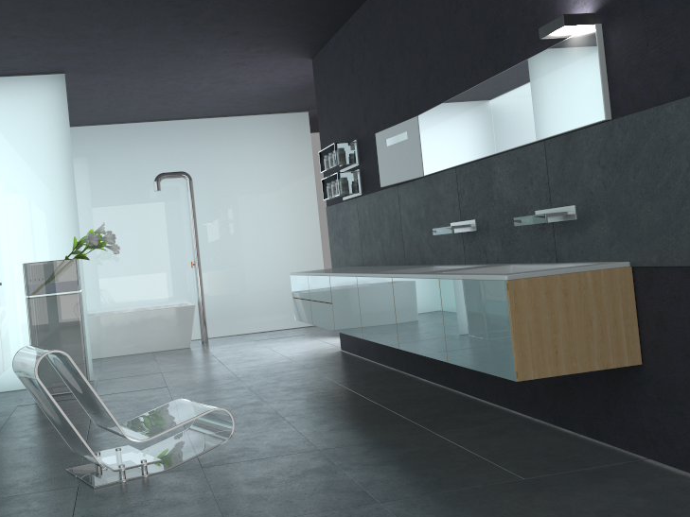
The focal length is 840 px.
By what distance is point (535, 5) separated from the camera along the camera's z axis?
532 cm

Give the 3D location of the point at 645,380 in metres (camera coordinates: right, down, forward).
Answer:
(1.61, 0.65, 4.64)

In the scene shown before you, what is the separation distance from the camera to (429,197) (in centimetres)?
733

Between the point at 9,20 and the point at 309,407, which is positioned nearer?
the point at 309,407

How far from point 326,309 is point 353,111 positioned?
2375mm

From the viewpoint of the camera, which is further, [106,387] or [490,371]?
[106,387]

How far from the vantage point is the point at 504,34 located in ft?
18.9

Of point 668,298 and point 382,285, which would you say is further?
point 382,285

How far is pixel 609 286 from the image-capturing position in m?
4.60

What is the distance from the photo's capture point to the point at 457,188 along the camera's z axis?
673 centimetres

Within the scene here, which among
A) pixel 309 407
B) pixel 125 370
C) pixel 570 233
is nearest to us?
pixel 570 233

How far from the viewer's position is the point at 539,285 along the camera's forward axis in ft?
14.7

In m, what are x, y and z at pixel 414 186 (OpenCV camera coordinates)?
(0.62, -0.65, 7.66)

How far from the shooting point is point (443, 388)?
292 inches

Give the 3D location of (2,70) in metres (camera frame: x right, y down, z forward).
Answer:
(-4.02, -2.21, 9.56)

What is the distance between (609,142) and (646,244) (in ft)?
2.03

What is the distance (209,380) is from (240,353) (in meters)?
2.28

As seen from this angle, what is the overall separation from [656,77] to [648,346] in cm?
140

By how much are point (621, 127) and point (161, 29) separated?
5.58 m

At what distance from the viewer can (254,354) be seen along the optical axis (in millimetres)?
11251

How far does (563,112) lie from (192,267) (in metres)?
9.21

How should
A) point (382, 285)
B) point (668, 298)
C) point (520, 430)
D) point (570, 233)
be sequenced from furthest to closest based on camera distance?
point (382, 285), point (520, 430), point (570, 233), point (668, 298)

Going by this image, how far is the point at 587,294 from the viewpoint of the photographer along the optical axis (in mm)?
4561
